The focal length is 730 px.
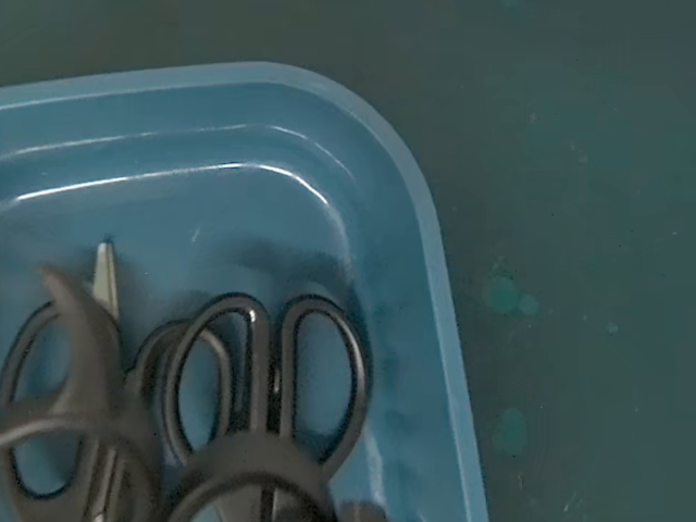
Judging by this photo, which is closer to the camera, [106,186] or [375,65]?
[106,186]

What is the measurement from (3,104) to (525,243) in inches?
7.52

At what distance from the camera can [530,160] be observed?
29.1cm

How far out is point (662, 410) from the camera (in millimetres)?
293

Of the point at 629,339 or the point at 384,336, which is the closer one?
the point at 384,336

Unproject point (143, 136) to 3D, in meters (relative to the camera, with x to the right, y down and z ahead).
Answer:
(-0.069, -0.040, 0.238)

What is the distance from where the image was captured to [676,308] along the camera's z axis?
298mm

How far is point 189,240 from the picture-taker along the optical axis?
255mm

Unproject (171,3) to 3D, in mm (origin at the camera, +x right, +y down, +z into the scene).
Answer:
(-68, -92, 265)

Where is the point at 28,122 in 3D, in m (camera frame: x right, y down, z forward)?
(-0.093, -0.038, 0.202)

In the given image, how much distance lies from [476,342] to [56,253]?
0.503 feet

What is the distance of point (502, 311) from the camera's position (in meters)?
0.283

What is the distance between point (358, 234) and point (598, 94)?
4.64 inches

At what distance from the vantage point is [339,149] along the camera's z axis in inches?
9.30

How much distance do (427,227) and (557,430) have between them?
0.112 meters

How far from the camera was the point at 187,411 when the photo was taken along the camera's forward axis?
0.823ft

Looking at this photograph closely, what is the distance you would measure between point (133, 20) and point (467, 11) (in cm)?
13.3

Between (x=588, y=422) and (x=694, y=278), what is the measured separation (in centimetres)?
6.9

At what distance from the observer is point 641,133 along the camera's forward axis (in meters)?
0.302

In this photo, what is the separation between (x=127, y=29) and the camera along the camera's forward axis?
10.28 inches
